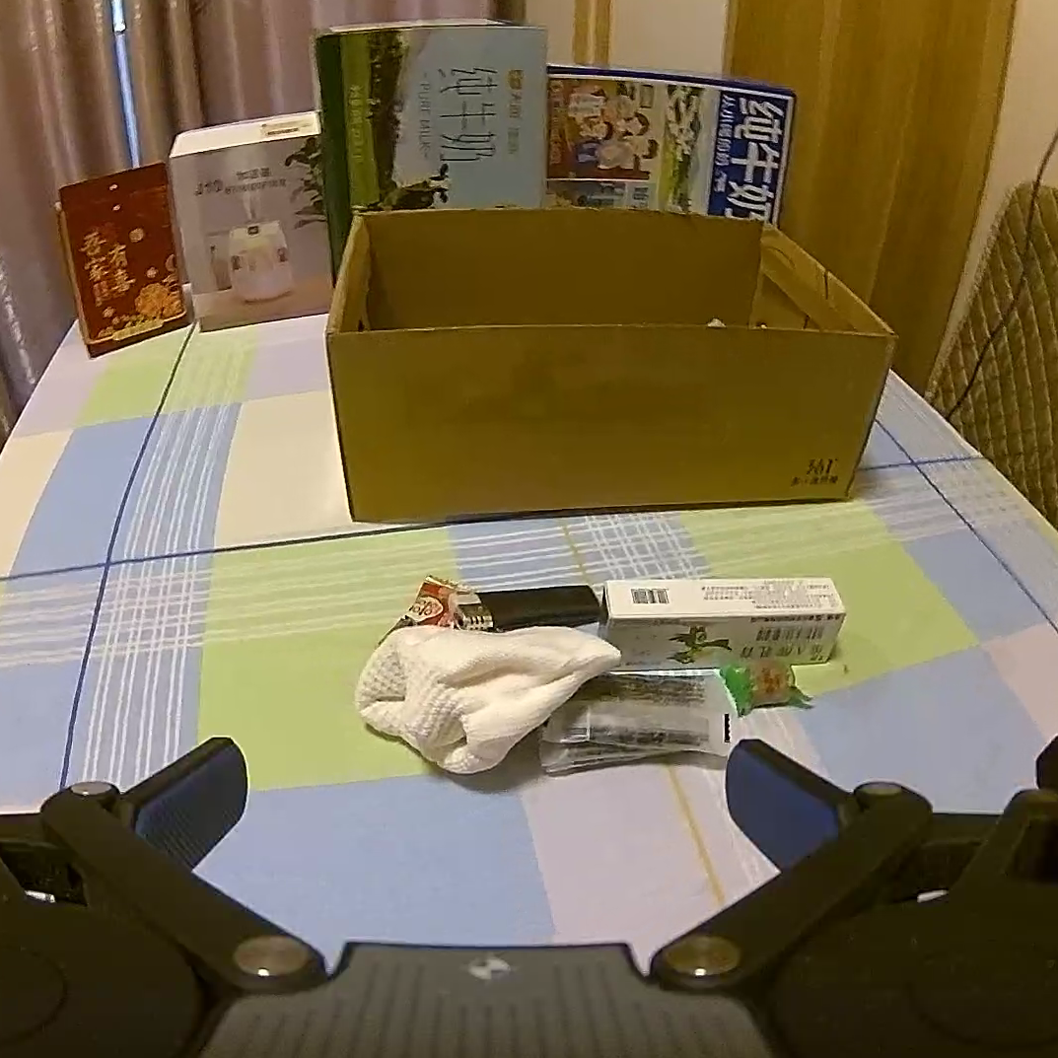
1. Does a tool sliding straight from the red-wrapped sweet seen at x=434, y=599 to the green-wrapped sweet seen at x=764, y=683 move toward the image's left edge?
no
2. If the white knitted sock seen at x=483, y=696 and the open cardboard box seen at x=606, y=415 were moved into a crowded drawer, which would need the larger clear patch, the open cardboard box seen at x=606, y=415 or the white knitted sock seen at x=483, y=696?
the open cardboard box
3. If only a small saucer is free to put one down on, which would fit on it more easily, the open cardboard box seen at x=606, y=415 or the white knitted sock seen at x=483, y=696?
the white knitted sock
4. Which should a helper touch first if told to work through the objects from right to left in this photo, the green-wrapped sweet seen at x=764, y=683 or the red-wrapped sweet seen at x=434, y=599?
the green-wrapped sweet
